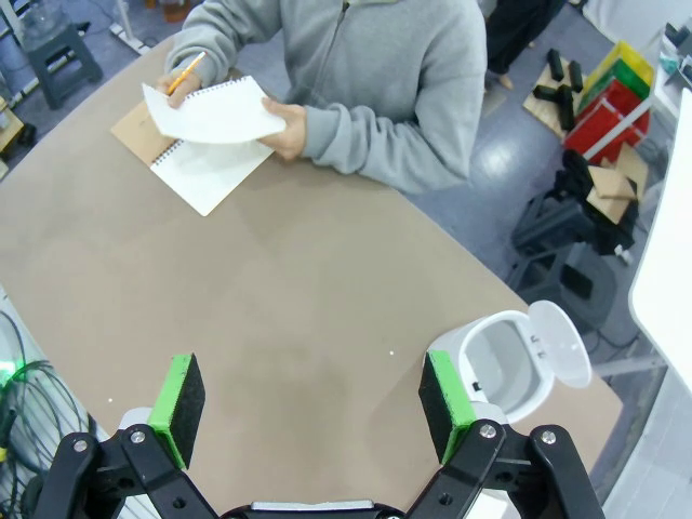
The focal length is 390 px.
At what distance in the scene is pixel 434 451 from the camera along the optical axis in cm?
52.8

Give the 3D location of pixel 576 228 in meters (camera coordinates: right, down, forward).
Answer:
(0.893, -0.154, 1.338)

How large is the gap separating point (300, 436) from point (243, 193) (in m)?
0.376

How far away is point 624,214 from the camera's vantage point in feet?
3.995

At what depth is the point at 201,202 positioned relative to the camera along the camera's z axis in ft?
1.920

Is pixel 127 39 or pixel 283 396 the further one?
pixel 127 39

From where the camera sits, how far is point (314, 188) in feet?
2.031

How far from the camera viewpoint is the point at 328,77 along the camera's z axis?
62.4 centimetres

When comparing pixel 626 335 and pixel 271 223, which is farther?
pixel 626 335

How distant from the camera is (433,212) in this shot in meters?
1.667

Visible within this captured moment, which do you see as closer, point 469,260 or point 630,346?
point 469,260

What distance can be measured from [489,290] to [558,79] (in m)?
2.190

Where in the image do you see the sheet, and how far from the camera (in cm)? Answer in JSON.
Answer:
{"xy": [215, 110], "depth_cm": 53.3}

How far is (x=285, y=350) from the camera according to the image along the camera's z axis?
543mm

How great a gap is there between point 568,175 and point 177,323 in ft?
4.662

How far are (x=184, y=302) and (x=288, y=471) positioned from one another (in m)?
0.285

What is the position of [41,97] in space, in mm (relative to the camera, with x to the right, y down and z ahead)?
(-1621, -908, 1491)

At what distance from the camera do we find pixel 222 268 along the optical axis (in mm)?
562
